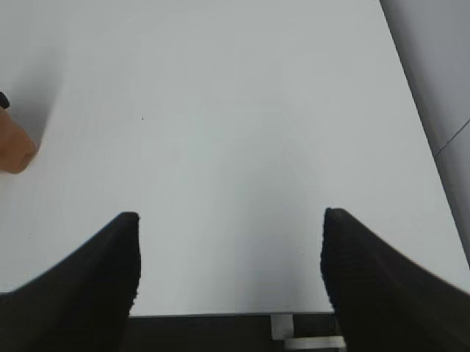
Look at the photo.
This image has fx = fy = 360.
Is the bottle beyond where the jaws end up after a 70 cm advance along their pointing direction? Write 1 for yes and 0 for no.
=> 0
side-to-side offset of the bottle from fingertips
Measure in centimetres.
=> left: 23.6 cm
